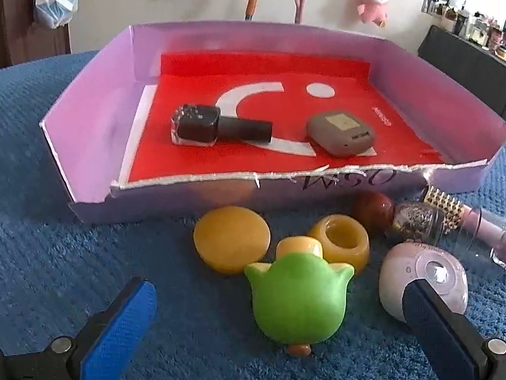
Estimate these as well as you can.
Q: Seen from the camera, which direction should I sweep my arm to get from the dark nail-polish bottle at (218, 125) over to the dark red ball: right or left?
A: right
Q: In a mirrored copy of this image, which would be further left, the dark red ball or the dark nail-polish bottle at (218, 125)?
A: the dark red ball
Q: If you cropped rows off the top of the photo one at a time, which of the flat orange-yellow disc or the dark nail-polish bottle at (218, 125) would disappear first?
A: the dark nail-polish bottle
